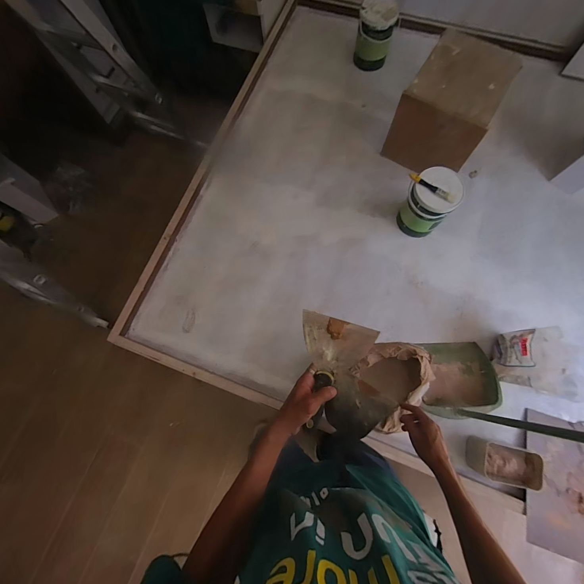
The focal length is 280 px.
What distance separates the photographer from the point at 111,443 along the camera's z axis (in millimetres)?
1329

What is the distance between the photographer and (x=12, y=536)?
1207 mm

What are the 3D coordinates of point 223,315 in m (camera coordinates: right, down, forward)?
(-0.268, 0.091, 1.098)

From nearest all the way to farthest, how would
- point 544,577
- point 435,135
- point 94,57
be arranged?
point 435,135 < point 544,577 < point 94,57

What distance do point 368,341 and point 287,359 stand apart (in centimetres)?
58.1

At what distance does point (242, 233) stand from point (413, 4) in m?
1.757

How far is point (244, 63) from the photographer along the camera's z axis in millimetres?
1739

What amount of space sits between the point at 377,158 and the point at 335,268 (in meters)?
0.568

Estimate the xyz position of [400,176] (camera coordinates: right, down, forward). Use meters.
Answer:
(0.470, -0.502, 1.217)

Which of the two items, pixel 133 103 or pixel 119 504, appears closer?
pixel 119 504

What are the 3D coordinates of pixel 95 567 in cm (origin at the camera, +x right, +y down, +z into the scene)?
(-84.4, 118.3, 120.5)

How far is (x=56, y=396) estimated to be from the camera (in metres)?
1.353

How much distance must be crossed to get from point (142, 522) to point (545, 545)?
60.40 inches

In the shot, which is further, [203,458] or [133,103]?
[133,103]

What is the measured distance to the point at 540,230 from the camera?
45.46 inches

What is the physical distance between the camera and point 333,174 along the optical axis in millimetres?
1288

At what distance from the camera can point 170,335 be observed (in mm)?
1094

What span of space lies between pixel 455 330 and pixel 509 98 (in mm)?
1115

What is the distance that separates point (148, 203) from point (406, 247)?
141.5cm

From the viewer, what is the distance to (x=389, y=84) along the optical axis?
139.8 cm

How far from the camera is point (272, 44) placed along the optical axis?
4.805 ft

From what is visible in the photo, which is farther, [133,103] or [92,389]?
[133,103]

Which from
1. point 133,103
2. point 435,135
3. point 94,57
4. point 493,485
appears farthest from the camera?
point 133,103
